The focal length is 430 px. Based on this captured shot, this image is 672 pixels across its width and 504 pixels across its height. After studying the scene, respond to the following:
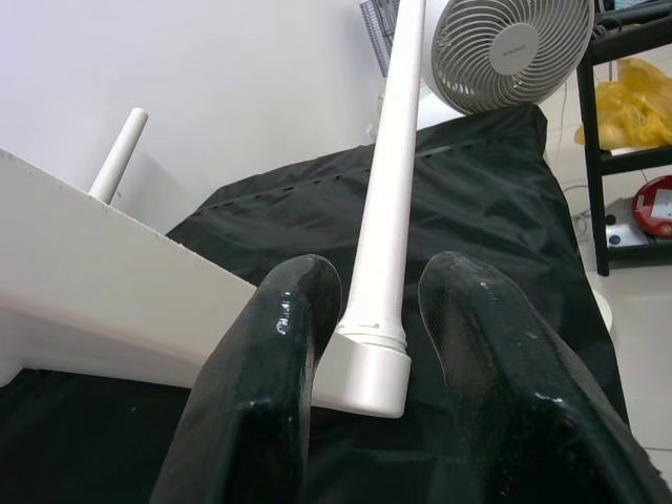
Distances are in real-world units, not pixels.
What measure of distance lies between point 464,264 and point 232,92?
2.854 feet

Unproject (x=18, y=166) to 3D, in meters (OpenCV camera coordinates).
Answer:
(-0.091, -0.025, 0.122)

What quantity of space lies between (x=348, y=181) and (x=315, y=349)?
1.544ft

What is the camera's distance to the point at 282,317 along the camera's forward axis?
0.07 metres

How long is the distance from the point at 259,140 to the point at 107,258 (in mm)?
809

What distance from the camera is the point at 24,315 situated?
13.1cm

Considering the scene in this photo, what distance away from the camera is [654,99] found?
1.31m

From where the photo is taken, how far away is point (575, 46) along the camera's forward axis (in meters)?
0.50

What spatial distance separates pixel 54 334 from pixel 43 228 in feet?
0.17

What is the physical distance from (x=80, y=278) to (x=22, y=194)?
0.03 m

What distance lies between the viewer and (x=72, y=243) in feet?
0.44

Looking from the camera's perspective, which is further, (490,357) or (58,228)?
(58,228)

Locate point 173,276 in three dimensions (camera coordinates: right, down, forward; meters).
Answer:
(-0.061, 0.009, 0.159)

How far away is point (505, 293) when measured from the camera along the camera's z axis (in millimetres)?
71

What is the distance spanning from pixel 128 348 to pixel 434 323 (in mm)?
117

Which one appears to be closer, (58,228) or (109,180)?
(58,228)

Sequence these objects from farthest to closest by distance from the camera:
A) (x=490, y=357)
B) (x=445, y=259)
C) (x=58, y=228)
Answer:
(x=58, y=228), (x=445, y=259), (x=490, y=357)

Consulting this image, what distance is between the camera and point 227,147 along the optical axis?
846 millimetres

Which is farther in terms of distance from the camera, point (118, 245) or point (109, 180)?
point (109, 180)

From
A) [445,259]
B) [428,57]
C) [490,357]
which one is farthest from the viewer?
[428,57]

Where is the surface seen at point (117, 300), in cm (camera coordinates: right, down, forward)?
(-7.4, 1.6, 14.3)

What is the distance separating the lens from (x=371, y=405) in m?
0.23

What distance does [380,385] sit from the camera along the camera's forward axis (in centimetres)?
23.0
